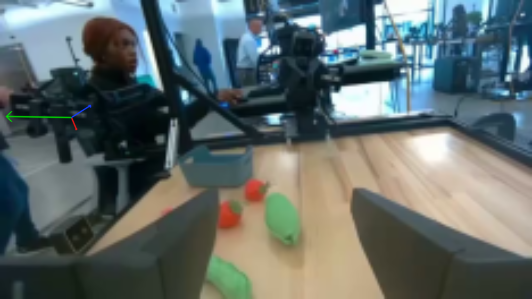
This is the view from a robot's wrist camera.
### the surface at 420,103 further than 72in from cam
yes

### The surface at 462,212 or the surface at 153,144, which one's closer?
Looking at the surface at 153,144 and the surface at 462,212, the camera sits closer to the surface at 462,212.

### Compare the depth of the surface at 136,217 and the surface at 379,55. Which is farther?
In this photo, of the surface at 136,217 and the surface at 379,55, the more distant one is the surface at 379,55.

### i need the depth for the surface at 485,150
The surface at 485,150 has a depth from the camera of 21.0in.

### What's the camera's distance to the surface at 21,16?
The distance from the camera to the surface at 21,16 is 157.7in.

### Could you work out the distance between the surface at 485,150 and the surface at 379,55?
The surface at 485,150 and the surface at 379,55 are 25.0in apart.

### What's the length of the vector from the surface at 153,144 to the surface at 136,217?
The distance of the surface at 153,144 from the surface at 136,217 is about 16.9in.

